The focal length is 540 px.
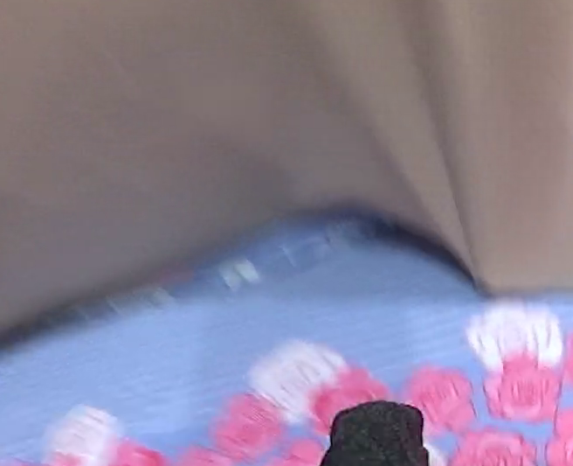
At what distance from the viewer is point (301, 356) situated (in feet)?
0.74

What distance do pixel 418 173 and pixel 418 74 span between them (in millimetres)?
40

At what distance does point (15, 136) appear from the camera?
0.641 ft

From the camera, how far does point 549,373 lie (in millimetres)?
181

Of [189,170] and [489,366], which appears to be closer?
[489,366]

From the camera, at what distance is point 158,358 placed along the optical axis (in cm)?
25.3

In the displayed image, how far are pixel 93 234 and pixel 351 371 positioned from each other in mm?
140

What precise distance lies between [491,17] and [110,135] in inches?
5.72

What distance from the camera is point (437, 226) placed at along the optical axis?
7.84 inches

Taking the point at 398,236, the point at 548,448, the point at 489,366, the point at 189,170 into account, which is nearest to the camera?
the point at 548,448

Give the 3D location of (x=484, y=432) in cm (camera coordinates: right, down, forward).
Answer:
(7.0, 7.0, 17.0)

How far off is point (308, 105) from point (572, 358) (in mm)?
139

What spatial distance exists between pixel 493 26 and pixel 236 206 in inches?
5.78

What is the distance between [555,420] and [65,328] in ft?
0.88

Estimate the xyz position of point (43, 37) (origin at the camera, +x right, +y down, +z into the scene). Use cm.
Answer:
(-8.8, -7.4, 17.0)

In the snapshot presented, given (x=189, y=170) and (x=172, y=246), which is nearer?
(x=189, y=170)

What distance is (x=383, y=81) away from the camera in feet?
0.55

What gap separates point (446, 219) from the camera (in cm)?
19.5

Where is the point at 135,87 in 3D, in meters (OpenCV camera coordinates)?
(-0.057, -0.056, 0.192)

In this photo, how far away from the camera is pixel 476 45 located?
14.9cm

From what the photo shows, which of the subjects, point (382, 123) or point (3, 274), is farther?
point (3, 274)

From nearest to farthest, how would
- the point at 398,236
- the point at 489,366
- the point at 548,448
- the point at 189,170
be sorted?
the point at 548,448 < the point at 489,366 < the point at 189,170 < the point at 398,236

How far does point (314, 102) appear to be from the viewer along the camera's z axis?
0.18 metres
